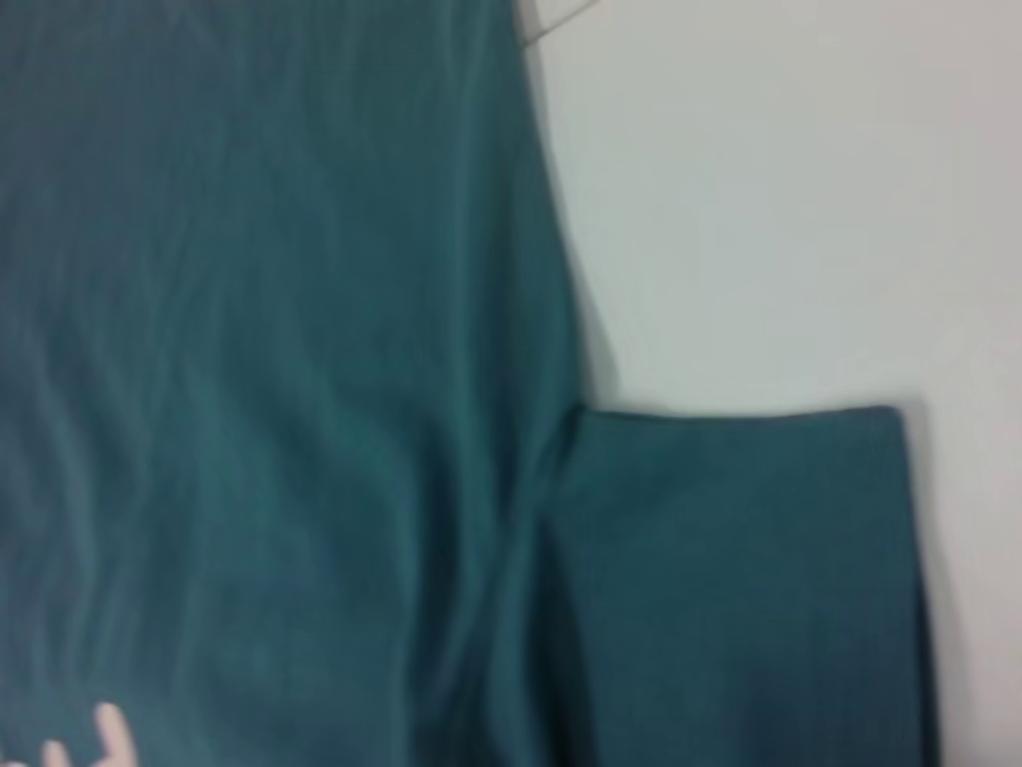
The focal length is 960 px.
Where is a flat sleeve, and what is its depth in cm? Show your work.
Position in the image: (735, 577)
Opposite edges: (566, 592), (924, 587)
Size in pixels = sqrt((924 - 566)^2 + (592 - 587)^2) = 358 px
Physical size ≈ 8.1 cm
Distance = focal length * physical size / size in pixels = 960 * 8.1 / 358 = 21.7 cm
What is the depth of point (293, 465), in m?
0.304
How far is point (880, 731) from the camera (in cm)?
19.1
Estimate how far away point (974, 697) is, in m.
0.186
